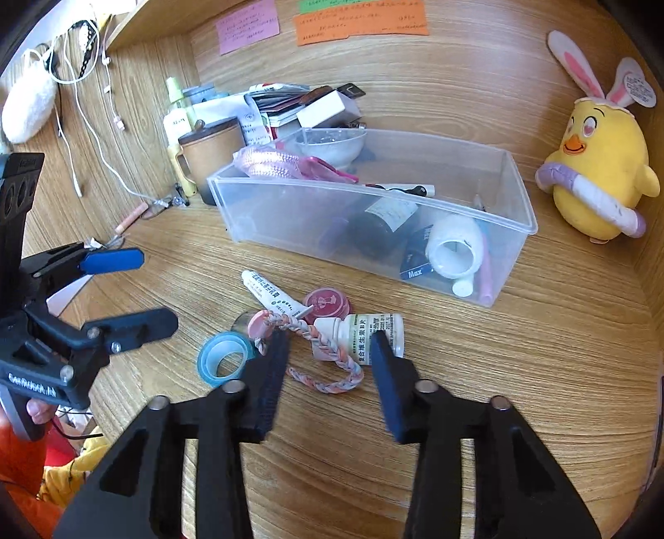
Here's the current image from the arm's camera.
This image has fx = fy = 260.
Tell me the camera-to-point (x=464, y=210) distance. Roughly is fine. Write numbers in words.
twelve centimetres
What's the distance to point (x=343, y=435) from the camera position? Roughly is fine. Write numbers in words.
twelve centimetres
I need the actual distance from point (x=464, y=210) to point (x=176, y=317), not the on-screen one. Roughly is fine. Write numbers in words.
sixteen centimetres
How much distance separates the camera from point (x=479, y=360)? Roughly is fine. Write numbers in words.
thirteen centimetres
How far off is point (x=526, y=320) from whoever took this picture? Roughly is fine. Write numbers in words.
fourteen centimetres
